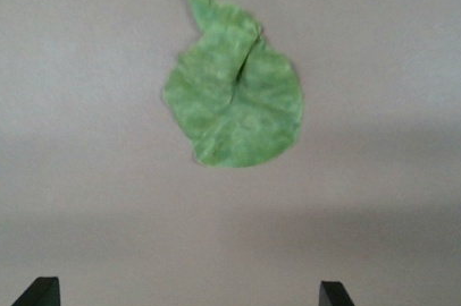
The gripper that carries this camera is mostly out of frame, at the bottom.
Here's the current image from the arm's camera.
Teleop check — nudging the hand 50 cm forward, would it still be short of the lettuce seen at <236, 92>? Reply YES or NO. NO
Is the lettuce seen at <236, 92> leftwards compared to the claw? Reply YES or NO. NO
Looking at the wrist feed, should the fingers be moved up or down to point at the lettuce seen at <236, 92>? up
